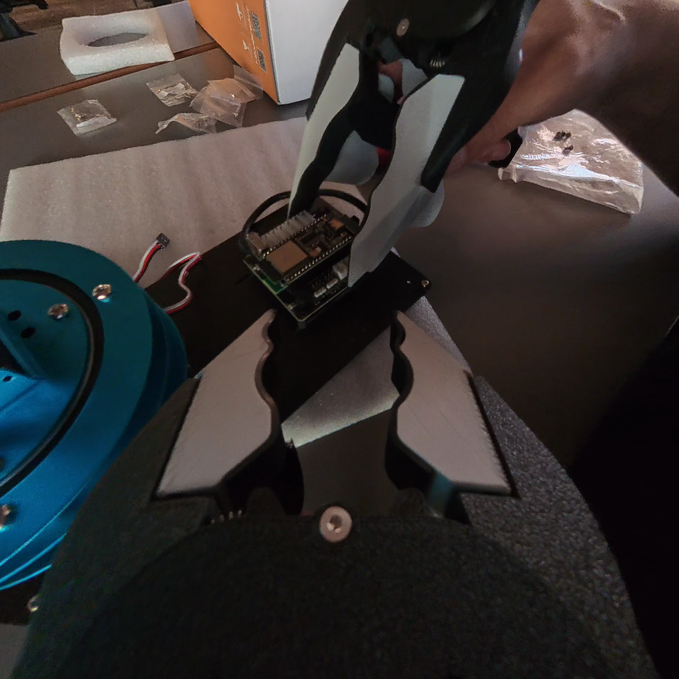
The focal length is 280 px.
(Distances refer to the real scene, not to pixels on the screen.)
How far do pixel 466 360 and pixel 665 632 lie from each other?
0.462 feet

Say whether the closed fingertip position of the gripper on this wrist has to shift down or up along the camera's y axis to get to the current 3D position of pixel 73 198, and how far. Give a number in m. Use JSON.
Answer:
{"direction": "up", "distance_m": 0.103}

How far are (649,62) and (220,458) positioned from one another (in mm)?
285

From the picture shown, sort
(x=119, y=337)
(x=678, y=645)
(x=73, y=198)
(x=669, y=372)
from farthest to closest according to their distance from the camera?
(x=73, y=198), (x=669, y=372), (x=678, y=645), (x=119, y=337)

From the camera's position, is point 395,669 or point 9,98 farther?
point 9,98

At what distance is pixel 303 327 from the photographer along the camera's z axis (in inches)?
7.00

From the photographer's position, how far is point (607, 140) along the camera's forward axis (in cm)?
29.9

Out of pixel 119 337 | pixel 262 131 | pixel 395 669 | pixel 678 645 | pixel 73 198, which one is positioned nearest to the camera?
pixel 395 669

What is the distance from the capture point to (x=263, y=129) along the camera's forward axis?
292 mm

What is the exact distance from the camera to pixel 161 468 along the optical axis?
0.212 feet

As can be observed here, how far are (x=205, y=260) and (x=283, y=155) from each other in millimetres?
146

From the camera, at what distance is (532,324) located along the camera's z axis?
20.0 cm

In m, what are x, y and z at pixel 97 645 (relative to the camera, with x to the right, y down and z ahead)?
(-0.033, 0.042, 0.039)

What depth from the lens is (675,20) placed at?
14.8 cm

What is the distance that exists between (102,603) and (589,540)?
0.085 meters

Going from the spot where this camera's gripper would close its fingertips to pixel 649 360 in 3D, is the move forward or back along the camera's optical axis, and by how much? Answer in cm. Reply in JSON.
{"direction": "forward", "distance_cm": 3.8}

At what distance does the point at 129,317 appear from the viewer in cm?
10.2

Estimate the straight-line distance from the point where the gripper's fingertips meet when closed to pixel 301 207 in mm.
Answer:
82

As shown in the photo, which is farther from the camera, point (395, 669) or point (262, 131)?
point (262, 131)

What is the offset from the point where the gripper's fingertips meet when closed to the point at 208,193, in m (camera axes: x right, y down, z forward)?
(-0.113, -0.112, 0.093)

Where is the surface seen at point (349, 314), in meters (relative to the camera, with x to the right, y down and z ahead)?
(0.006, -0.016, 0.187)

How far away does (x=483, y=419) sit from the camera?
0.077 metres

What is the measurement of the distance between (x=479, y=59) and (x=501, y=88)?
0.014 meters

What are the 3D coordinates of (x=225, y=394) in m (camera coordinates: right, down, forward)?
(-0.034, 0.016, 0.084)

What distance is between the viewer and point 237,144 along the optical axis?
278 mm

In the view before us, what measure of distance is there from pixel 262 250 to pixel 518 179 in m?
0.258

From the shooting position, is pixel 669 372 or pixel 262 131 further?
pixel 262 131
